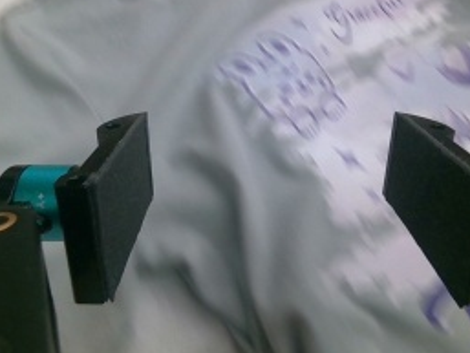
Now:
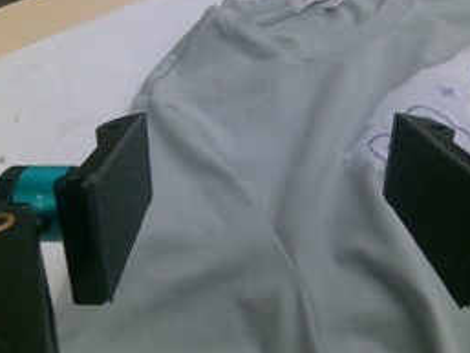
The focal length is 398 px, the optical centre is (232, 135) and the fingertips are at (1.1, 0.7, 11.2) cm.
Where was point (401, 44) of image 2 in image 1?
out of view
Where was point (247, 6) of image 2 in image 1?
out of view
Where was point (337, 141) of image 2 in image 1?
[193, 66]
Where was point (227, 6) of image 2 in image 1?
out of view
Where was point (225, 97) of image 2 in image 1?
[87, 29]
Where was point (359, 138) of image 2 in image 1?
[212, 61]
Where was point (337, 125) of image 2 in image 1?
[192, 50]
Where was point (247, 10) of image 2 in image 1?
out of view
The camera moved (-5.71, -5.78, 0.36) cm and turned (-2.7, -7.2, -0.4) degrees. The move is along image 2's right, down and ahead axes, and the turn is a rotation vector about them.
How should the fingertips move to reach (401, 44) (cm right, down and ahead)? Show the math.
Match in image 1: out of view, so can't triangulate
Estimated depth: about 28.2 cm
Right of the camera = (x - centre x) * depth / focal length = (401 - 232) * 28.2 / 398 = 12.0 cm
Down from the camera = (y - centre y) * depth / focal length = (44 - 135) * 28.2 / 398 = -6.4 cm
Offset = (right, down, depth) - fingertips = (12.0, -6.4, 28.2) - (1.1, 0.7, 11.2) = (10.9, -7.1, 17.0) cm
If I closed now, would that point be between the fingertips? no
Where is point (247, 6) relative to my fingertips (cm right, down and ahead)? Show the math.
Match in image 1: out of view, so can't triangulate
Estimated depth: about 30.4 cm
Right of the camera: about 1.2 cm
Down from the camera: about -10.0 cm
Offset = (right, down, depth) - fingertips = (1.2, -10.0, 30.4) - (1.1, 0.7, 11.2) = (0.1, -10.7, 19.2) cm
If I closed now, would that point be between the fingertips? no
